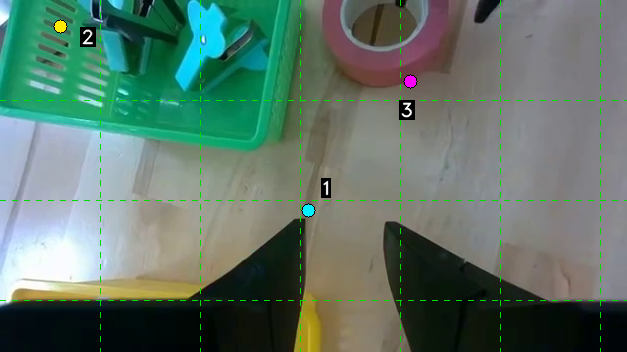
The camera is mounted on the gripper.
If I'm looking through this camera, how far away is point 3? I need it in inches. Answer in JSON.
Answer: {"value_in": 6.9}
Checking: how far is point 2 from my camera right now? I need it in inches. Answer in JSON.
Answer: {"value_in": 7.1}
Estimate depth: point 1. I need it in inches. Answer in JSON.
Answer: {"value_in": 7.2}
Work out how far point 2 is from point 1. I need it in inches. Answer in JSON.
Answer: {"value_in": 7.0}
